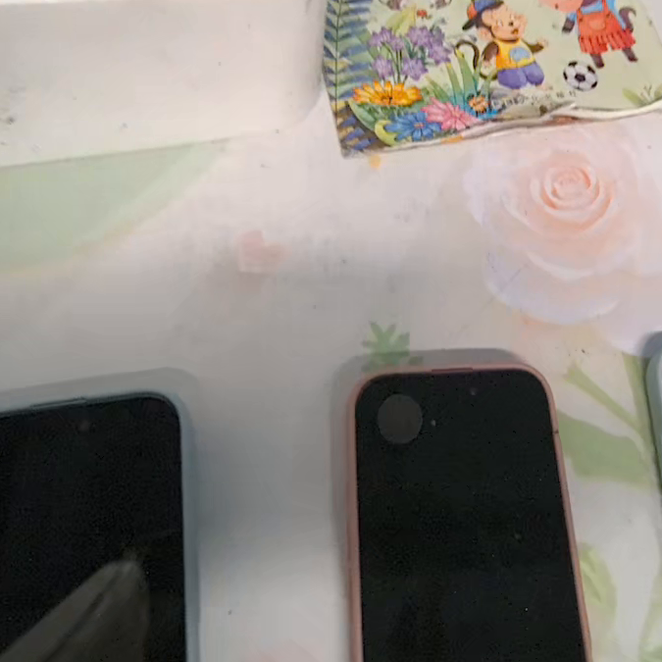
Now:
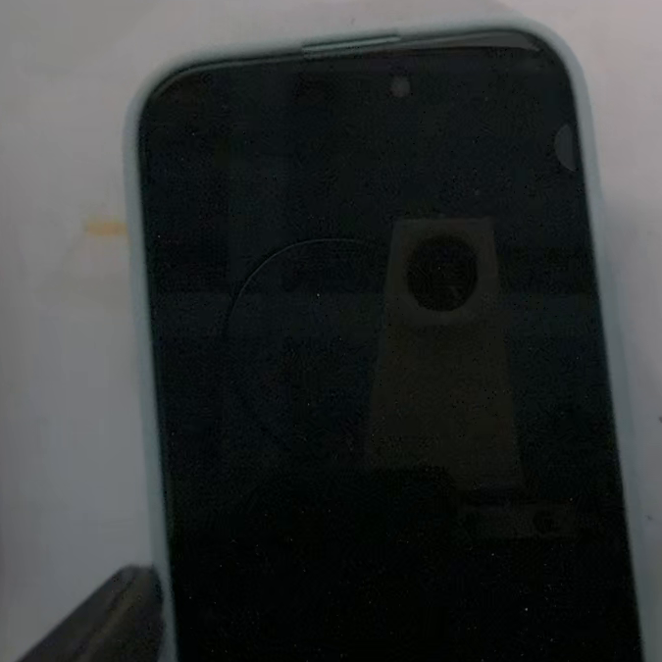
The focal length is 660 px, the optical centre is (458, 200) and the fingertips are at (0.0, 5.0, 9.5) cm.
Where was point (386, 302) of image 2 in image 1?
[58, 551]
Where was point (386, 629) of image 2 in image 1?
out of view
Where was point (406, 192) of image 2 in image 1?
[80, 484]
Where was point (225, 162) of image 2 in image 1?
out of view
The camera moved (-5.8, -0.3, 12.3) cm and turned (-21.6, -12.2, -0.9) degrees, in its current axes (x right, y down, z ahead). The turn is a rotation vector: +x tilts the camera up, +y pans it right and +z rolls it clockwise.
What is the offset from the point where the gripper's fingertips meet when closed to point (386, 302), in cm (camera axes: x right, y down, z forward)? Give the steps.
Same point in image 1: (58, 551)
Lens distortion: small
Corrected for the turn = (58, 551) rotated by (21.6, 12.2, 0.9) degrees = (259, 253)
Parallax in x = 259 - 386 = -127 px
Pixels from centre = 259 - 458 = -199 px
Depth = (focal length × move right - pixels from centre × move ahead) / parallax = (660 × (-5.8) - (-199) × 12.3) / (-127) = (-3828 - (-2447.7)) / (-127) = -1380.3 / (-127) = 10.9 cm
Right of the camera = (x - centre x) × depth / focal length = (386 - 458) × 10.9 / 660 = -1.2 cm
Down from the camera = (y - centre y) × depth / focal length = (302 - 200) × 10.9 / 660 = 1.7 cm
Offset = (right, down, depth) - fingertips = (-1.2, 1.7, 10.9) - (0.0, 5.0, 9.5) = (-1.2, -3.3, 1.4) cm
If I closed now, would that point be between the fingertips? no
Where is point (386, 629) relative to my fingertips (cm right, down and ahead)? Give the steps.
Same point in image 1: out of view, so can't triangulate
Depth ≈ 10.0 cm
Right of the camera ≈ -1.1 cm
Down from the camera ≈ 6.0 cm
Offset = (right, down, depth) - fingertips = (-1.1, 6.0, 10.0) - (0.0, 5.0, 9.5) = (-1.1, 1.0, 0.5) cm
If I closed now, would that point be between the fingertips? maybe
